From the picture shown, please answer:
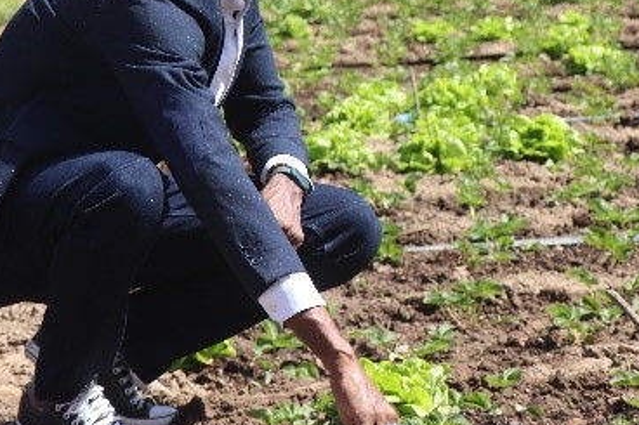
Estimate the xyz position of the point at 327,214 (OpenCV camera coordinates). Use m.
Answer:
(0.02, 0.00, 4.62)

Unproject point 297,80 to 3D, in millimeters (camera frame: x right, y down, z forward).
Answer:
(-120, -736, 9988)

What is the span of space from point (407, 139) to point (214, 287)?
3.63m

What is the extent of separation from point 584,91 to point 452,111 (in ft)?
3.26

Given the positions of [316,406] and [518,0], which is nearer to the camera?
[316,406]

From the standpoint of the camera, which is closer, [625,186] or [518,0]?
[625,186]

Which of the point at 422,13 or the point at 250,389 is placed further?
the point at 422,13

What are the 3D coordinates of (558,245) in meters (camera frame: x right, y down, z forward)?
(0.86, 0.12, 6.42)

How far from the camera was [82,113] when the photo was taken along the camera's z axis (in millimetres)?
4410

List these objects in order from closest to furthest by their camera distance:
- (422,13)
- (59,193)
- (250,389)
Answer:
(59,193)
(250,389)
(422,13)

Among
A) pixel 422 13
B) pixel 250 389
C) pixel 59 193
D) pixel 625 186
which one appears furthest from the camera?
pixel 422 13

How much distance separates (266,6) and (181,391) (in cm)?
791

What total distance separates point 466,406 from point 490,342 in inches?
26.2

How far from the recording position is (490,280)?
6.01 metres

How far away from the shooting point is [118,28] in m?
4.08

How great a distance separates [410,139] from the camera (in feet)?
25.7

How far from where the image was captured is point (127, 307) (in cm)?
474

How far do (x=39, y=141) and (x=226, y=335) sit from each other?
2.64ft

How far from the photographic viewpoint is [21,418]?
4735 mm

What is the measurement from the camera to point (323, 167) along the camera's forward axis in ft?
25.5

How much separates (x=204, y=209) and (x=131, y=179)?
1.38ft

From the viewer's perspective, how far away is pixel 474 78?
9.09 m

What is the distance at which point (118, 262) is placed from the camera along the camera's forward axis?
14.3 feet
